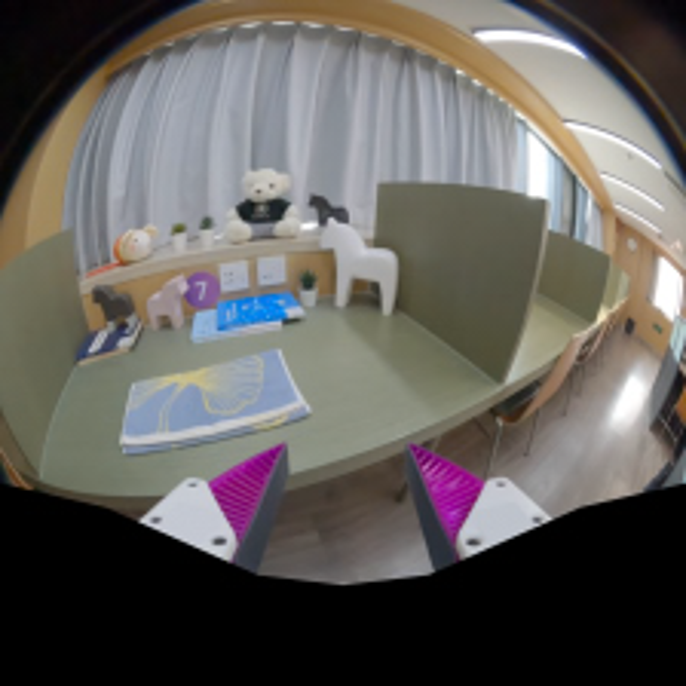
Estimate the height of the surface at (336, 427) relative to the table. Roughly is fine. It's 0 inches up.
